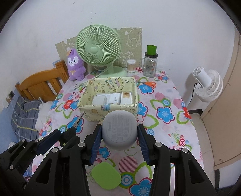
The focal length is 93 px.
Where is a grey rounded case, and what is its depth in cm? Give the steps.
Pixel: (119, 131)
Edges: (102, 130), (137, 130)
Span in pixels = 137 - 102 = 35 px
Real span ~ 4.3 cm
Distance = focal length * real span / span in pixels = 93 * 4.3 / 35 = 11.4 cm
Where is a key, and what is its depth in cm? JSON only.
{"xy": [68, 135], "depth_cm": 12.5}
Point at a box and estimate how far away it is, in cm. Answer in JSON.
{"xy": [93, 114], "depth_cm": 30.9}
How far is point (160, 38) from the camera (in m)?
0.451
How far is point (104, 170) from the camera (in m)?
0.224
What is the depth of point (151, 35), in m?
0.440
